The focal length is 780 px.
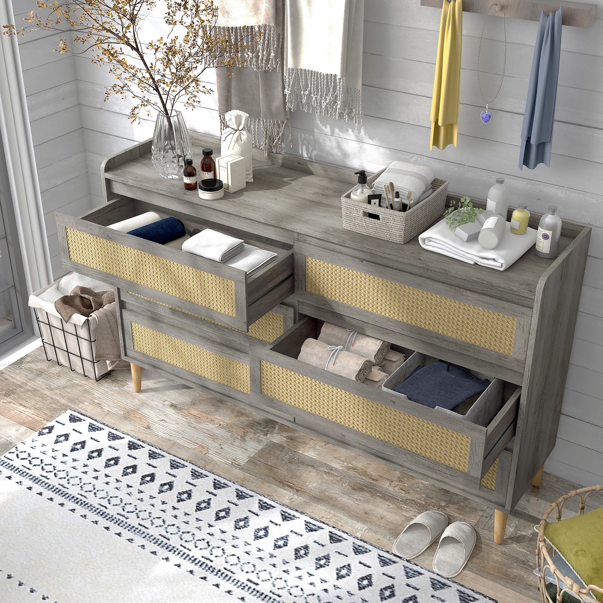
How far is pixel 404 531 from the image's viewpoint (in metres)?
2.35

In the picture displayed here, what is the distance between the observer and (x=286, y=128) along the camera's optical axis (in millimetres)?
2598

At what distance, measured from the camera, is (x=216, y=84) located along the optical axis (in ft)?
8.45

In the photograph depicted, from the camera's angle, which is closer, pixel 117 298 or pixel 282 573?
pixel 282 573

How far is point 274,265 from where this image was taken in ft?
7.38

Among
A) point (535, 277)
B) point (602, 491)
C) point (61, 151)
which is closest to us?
point (535, 277)

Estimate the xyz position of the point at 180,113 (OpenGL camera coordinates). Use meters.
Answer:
(-0.39, 0.61, -2.55)

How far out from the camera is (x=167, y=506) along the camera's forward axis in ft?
8.07

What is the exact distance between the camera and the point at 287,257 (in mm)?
2291

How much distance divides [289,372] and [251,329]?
1.32ft

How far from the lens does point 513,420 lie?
7.04 feet

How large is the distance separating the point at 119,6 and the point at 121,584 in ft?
5.59

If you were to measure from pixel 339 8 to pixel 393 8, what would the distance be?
0.53 feet

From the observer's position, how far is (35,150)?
297 cm

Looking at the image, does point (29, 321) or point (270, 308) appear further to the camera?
point (29, 321)

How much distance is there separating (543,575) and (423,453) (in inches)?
17.9

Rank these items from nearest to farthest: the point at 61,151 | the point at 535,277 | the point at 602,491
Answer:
1. the point at 535,277
2. the point at 602,491
3. the point at 61,151

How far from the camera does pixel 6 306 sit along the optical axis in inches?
129

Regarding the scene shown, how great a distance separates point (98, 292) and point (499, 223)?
165cm

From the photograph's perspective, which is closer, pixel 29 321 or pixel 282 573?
pixel 282 573

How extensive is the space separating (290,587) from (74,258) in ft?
3.99

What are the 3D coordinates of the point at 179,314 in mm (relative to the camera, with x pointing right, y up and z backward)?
(-397, -42, -2549)

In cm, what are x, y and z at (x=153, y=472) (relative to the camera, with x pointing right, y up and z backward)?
(-49, -56, -258)
